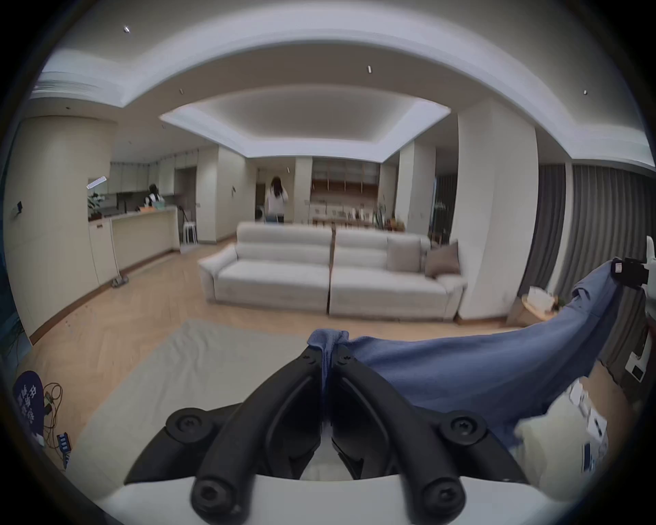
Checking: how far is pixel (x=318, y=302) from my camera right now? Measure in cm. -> 173.8 centimetres.
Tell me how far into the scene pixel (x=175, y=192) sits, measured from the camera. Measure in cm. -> 376.5 centimetres.
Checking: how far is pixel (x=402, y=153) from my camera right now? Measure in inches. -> 135.3 inches.
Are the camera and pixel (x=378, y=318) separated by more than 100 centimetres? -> Yes.
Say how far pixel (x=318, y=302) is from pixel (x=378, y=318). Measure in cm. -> 58.0 centimetres.
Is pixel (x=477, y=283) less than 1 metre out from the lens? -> No.
